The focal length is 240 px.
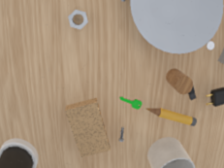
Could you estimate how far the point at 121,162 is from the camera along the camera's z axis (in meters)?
0.539

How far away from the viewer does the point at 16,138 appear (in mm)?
495

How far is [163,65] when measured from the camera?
47.9cm

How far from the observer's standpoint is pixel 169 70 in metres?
0.484

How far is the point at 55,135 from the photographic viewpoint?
1.647 feet
